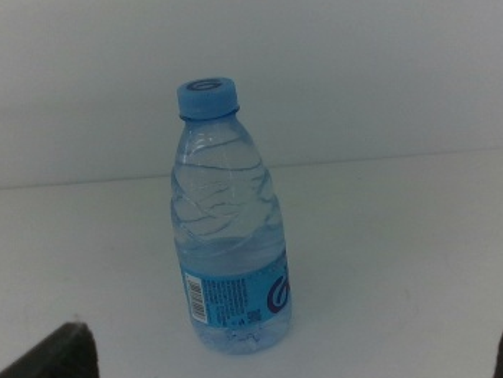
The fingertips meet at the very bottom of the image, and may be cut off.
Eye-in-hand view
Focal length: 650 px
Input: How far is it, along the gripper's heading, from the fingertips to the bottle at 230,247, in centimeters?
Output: The bottle at 230,247 is 22.6 centimeters ahead.
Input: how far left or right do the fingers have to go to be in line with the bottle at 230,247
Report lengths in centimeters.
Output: About 2.3 centimeters left.
